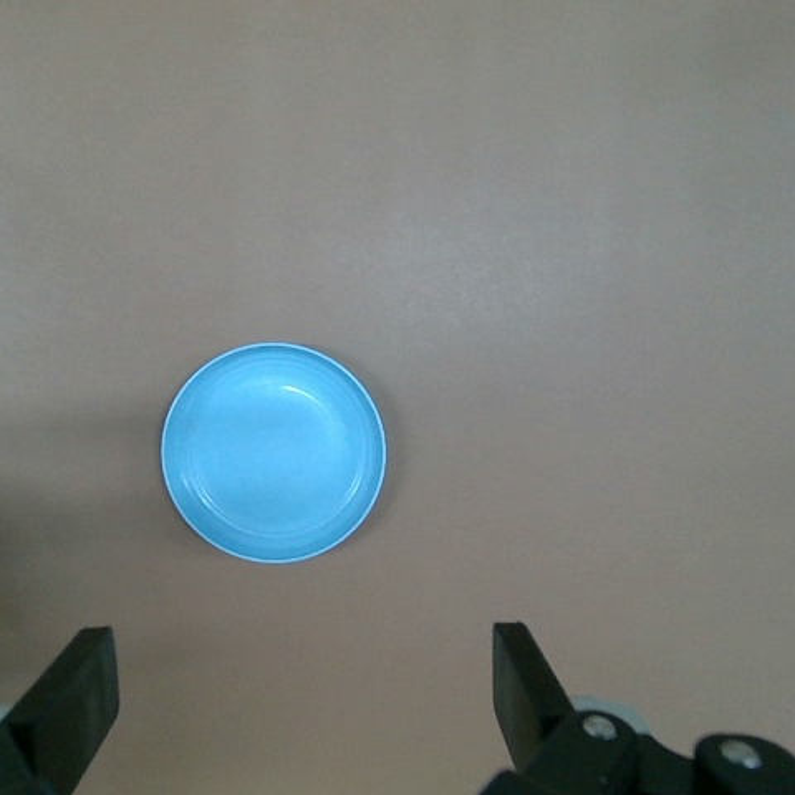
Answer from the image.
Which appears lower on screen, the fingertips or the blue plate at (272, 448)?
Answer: In the photo, the fingertips appear lower than the blue plate at (272, 448).
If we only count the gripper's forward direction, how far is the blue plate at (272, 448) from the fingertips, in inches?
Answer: For the fingertips to be even with the blue plate at (272, 448), the arm must advance 16.5 inches.
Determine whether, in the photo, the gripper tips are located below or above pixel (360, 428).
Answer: In the photo, the gripper tips are below pixel (360, 428).
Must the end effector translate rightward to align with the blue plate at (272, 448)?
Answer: no
